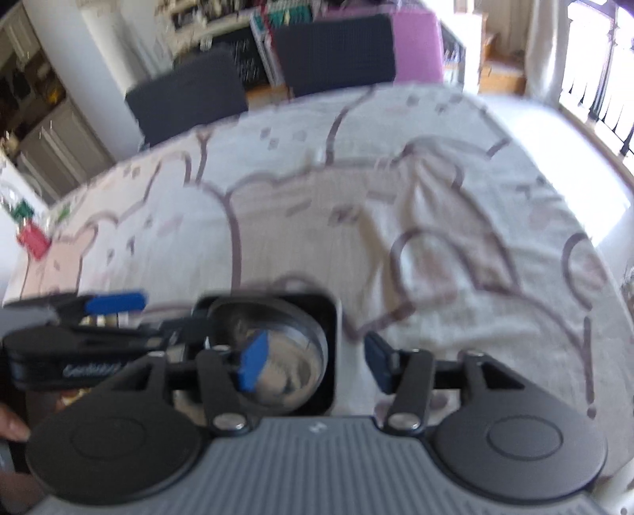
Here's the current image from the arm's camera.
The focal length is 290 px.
[INFO] depth of the surface at [208, 376]: 74 millimeters
[INFO] distance from camera to the surface at [541, 422]: 45 millimeters
[INFO] range to the surface at [385, 33]: 691 millimeters
[INFO] point-to-point distance the surface at [224, 397]–the surface at [149, 294]: 332 millimeters
[INFO] 3D distance between the surface at [385, 33] and the surface at [502, 102]: 1706 millimeters
